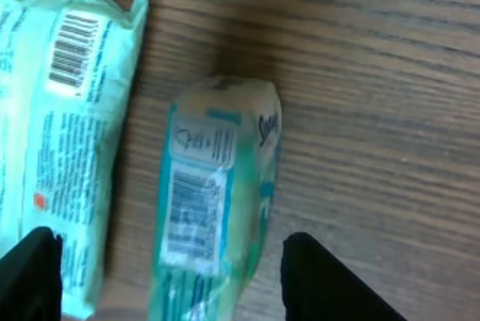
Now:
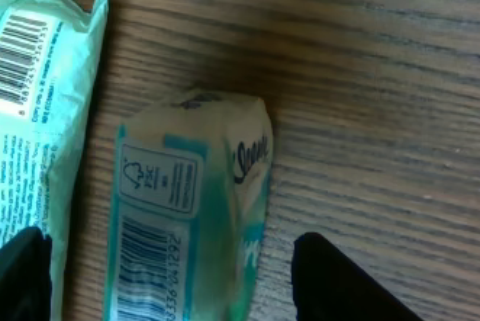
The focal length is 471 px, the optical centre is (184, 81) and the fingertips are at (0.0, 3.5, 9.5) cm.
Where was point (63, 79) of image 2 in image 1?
[112, 67]
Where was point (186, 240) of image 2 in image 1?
[224, 186]
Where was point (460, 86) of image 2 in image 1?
[430, 71]
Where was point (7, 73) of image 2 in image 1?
[66, 62]
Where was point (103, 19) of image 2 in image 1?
[144, 18]
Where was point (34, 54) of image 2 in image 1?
[88, 46]
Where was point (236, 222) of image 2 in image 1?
[258, 177]
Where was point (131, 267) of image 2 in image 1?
[180, 209]
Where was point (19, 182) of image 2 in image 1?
[75, 151]
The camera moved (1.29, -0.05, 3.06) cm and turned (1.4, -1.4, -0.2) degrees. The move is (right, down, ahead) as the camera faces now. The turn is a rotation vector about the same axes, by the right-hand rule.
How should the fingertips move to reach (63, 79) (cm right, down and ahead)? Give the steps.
Match in image 1: (112, 67)
Lens distortion: small
Without the rotation = (112, 67) rotated by (-1.4, 1.4, 0.2) degrees = (124, 78)
Shift in x = 124 - 63 = 61 px
Pixels from centre = 124 - 184 = -60 px
Depth = (focal length * move right - pixels from centre * move ahead) / shift = (471 * 1.29 - (-60) * 3.06) / 61 = (607.59 - (-183.6)) / 61 = 791.19 / 61 = 13.0 cm
Right of the camera = (x - centre x) * depth / focal length = (63 - 184) * 13.0 / 471 = -3.3 cm
Down from the camera = (y - centre y) * depth / focal length = (79 - 81) * 13.0 / 471 = -0.1 cm
Offset = (right, down, depth) - fingertips = (-3.3, -0.1, 13.0) - (0.0, 3.5, 9.5) = (-3.3, -3.6, 3.5) cm
If I closed now, would that point be between the fingertips? no
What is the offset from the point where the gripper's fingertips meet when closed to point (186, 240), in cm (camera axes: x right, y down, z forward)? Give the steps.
Match in image 1: (224, 186)
Lens distortion: small
Without the rotation = (224, 186) rotated by (-1.4, 1.4, 0.2) degrees = (235, 199)
Shift in x = 235 - 186 = 49 px
Pixels from centre = 235 - 184 = 51 px
Depth = (focal length * move right - pixels from centre * move ahead) / shift = (471 * 1.29 - 51 * 3.06) / 49 = (607.59 - 156.06) / 49 = 451.53 / 49 = 9.2 cm
Right of the camera = (x - centre x) * depth / focal length = (186 - 184) * 9.2 / 471 = 0.0 cm
Down from the camera = (y - centre y) * depth / focal length = (240 - 81) * 9.2 / 471 = 3.1 cm
Offset = (right, down, depth) - fingertips = (0.0, 3.1, 9.2) - (0.0, 3.5, 9.5) = (0.0, -0.4, -0.3) cm
If I closed now, would that point be between the fingertips? yes
